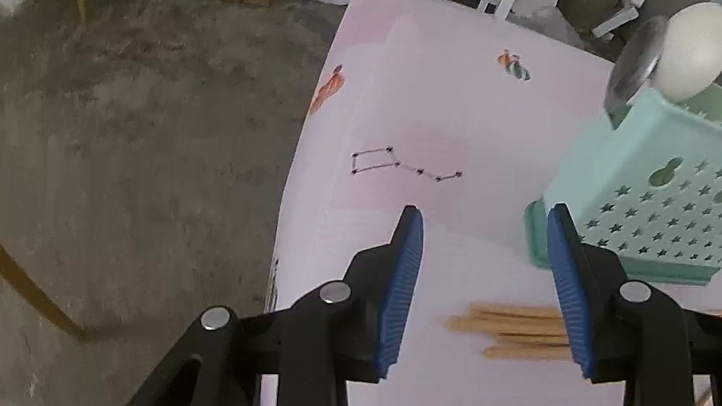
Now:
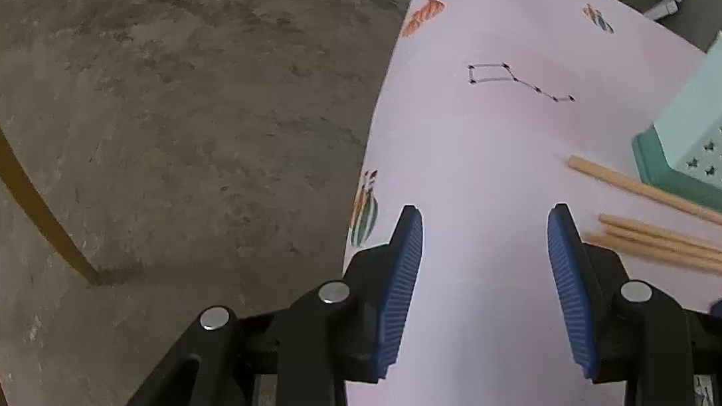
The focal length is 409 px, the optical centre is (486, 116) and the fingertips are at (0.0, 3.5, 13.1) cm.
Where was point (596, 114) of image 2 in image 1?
[486, 188]
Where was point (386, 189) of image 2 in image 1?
[284, 279]
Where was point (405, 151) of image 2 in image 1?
[294, 245]
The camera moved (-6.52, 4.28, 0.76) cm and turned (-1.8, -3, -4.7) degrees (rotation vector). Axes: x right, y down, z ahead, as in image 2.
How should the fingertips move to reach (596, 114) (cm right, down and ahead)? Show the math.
Same point in image 1: (486, 188)
Lens distortion: small
Without the rotation = (486, 188) rotated by (1.8, 3, 4.7) degrees = (502, 176)
Shift in x = 502 − 596 = -94 px
Pixels from centre = 502 − 486 = 16 px
Depth = (focal length × move right − pixels from centre × move ahead) ÷ shift = (409 × (-6.52) − 16 × 0.76) ÷ (-94) = (-2666.68 − 12.16) ÷ (-94) = -2678.84 ÷ (-94) = 28.5 cm
Right of the camera ≈ 7.9 cm
Down from the camera ≈ -0.1 cm
From the fingertips = (right, down, depth) − fingertips = (7.9, -0.1, 28.5) − (0.0, 3.5, 13.1) = (7.9, -3.6, 15.4) cm
Would closing now pinch that exact spot? no
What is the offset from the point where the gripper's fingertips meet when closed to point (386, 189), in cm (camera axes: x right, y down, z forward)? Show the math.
Same point in image 1: (284, 279)
Lens distortion: too large to triangulate
Depth ≈ 21.0 cm
Right of the camera ≈ -5.3 cm
Down from the camera ≈ 3.9 cm
From the fingertips = (right, down, depth) − fingertips = (-5.3, 3.9, 21.0) − (0.0, 3.5, 13.1) = (-5.3, 0.4, 7.9) cm
Would closing now pinch that exact spot? no
